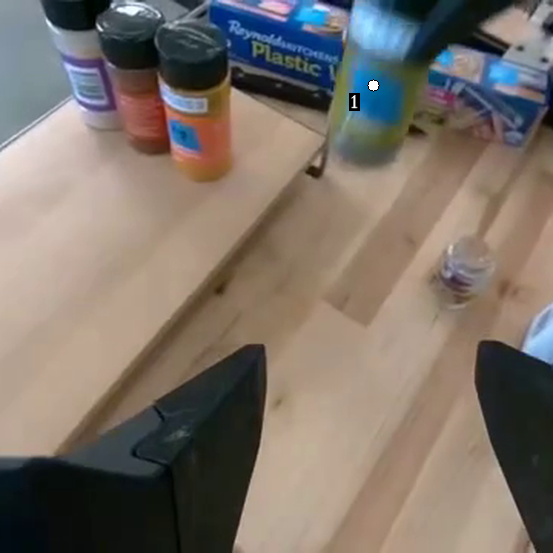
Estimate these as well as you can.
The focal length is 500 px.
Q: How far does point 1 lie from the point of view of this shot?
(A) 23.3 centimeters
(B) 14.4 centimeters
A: (A) 23.3 centimeters
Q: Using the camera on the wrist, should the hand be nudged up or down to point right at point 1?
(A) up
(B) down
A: (A) up
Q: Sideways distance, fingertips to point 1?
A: right by 1.4 centimeters
